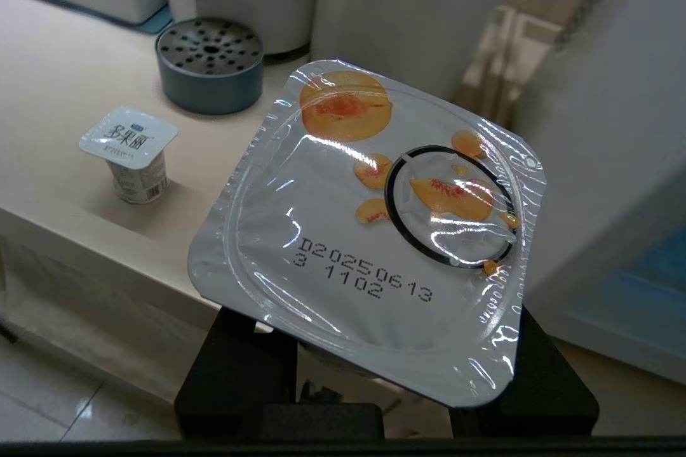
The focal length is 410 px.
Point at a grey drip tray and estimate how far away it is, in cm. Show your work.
Pixel: (211, 63)
Edge pixels: (159, 66), (263, 66)
Span in pixels = 263 - 159 = 104 px
Physical span ≈ 11.3 cm
Distance = focal length · physical span / span in pixels = 410 · 11.3 / 104 = 44.5 cm
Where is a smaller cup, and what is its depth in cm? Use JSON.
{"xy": [130, 155], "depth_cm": 34.3}
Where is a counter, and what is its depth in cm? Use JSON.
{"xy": [13, 95], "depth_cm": 44.1}
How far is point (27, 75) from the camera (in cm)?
46.2
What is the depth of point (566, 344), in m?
0.374
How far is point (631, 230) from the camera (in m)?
0.244
